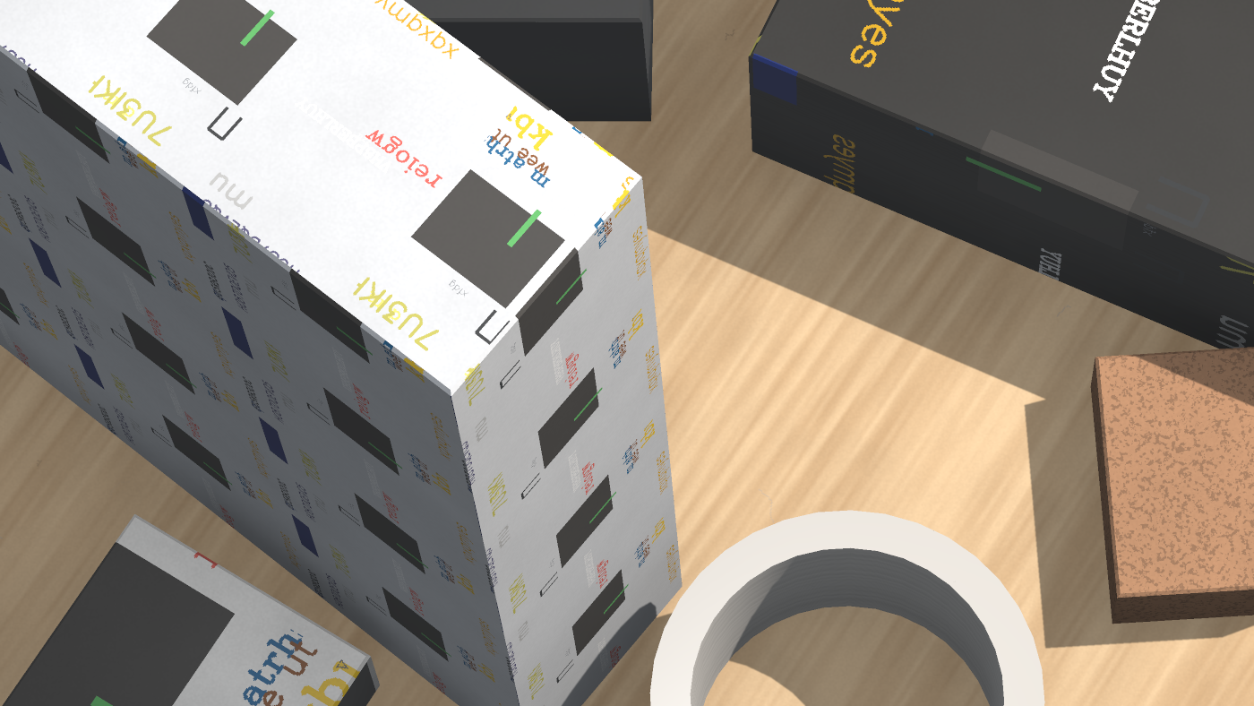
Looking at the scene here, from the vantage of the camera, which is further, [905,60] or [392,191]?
[905,60]

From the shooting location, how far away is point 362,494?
1.08 m

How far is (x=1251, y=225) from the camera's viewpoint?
1.18 m

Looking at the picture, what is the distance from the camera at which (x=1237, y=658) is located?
1.20 m

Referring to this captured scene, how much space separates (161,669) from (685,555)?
0.14m

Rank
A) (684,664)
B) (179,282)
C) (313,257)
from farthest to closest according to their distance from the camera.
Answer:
(684,664), (179,282), (313,257)

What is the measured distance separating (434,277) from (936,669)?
0.969 ft

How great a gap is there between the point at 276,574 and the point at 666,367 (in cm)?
11.4

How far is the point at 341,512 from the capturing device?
1112 millimetres

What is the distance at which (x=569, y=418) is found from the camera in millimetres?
1026

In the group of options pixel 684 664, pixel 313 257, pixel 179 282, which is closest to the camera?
pixel 313 257

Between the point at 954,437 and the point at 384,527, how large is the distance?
0.642 ft

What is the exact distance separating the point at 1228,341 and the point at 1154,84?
7.6cm

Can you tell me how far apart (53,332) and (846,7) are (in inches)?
8.46

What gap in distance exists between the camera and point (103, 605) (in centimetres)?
119.2

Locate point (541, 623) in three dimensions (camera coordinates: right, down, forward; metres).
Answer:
(-0.020, 0.063, 1.118)

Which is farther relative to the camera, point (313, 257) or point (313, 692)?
point (313, 692)

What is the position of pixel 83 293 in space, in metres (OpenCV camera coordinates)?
(-0.127, -0.014, 1.115)

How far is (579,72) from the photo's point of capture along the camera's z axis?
1.23 metres

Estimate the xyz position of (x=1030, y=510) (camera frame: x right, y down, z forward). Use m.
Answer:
(0.103, 0.040, 1.219)

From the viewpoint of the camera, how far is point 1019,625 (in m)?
1.16

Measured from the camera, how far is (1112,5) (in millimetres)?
1198

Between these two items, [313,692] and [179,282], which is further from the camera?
[313,692]
